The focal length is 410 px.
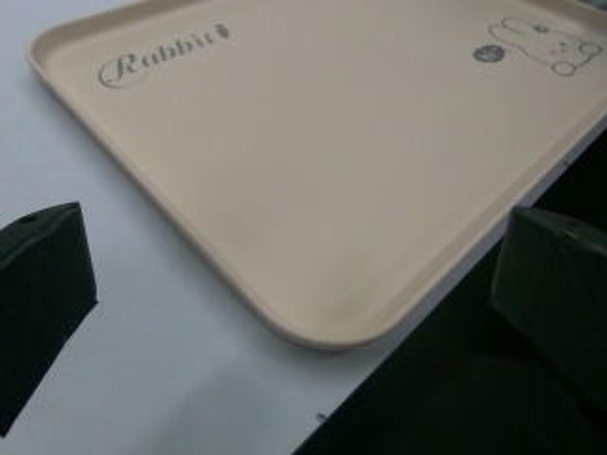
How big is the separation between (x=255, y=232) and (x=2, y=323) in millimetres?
124

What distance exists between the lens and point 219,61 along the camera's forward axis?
0.261m

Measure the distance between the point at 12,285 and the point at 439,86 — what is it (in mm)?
267

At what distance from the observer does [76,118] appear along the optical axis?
20.8 cm

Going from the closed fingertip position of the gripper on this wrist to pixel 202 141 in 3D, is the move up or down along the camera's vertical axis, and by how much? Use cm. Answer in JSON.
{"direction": "up", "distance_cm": 4.1}

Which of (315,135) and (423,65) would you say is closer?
(315,135)

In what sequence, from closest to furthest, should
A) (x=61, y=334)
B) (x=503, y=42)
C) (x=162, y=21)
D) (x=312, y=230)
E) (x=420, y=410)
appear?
(x=61, y=334) < (x=420, y=410) < (x=312, y=230) < (x=162, y=21) < (x=503, y=42)

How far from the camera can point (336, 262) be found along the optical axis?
177mm

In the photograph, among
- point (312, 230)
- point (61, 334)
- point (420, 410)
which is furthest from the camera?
point (312, 230)

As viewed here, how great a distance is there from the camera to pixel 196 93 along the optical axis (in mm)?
238

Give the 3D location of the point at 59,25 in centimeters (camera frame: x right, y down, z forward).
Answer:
(-15.6, -12.9, 24.8)

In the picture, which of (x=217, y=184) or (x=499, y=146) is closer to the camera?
(x=217, y=184)

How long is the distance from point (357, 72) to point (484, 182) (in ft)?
0.356

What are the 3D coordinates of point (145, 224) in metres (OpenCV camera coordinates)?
(-0.071, -0.001, 0.177)

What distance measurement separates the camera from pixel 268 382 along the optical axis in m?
0.143

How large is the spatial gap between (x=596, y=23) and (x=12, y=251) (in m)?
0.427

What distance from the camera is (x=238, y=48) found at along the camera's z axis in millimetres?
273

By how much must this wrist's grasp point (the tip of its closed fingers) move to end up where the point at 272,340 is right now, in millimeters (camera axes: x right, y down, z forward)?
(-7, 47, 45)

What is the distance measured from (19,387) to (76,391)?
7.7 cm

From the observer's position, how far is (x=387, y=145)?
23.0 centimetres

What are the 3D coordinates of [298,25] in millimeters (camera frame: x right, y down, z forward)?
(-4, -147, 300)

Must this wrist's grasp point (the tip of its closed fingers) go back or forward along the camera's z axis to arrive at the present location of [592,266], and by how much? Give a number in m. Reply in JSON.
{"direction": "back", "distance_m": 0.034}

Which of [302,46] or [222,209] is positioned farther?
[302,46]

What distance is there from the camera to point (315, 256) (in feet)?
0.581

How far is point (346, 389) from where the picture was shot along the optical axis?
146mm

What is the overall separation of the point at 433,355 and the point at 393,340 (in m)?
0.016

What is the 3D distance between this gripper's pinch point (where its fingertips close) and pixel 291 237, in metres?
0.075
